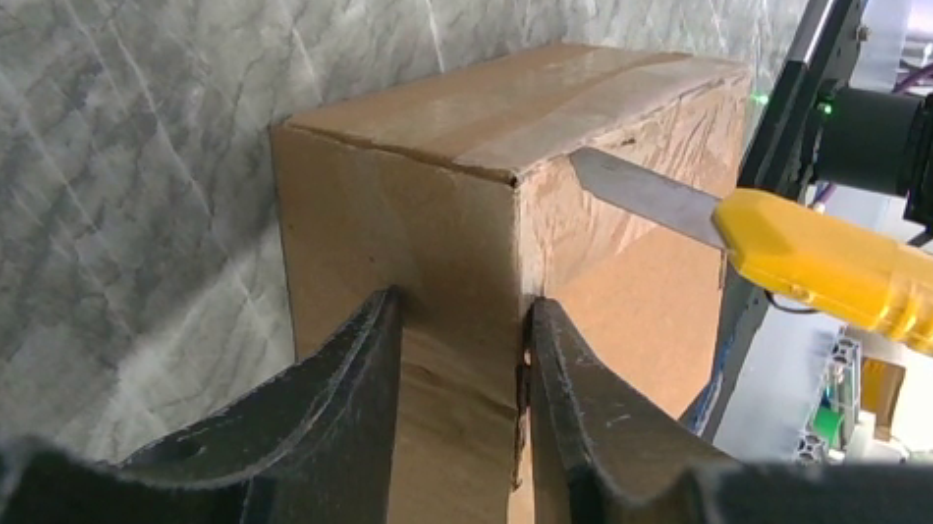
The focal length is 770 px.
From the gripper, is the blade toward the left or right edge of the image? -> right
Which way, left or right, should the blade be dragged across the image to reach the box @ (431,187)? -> left
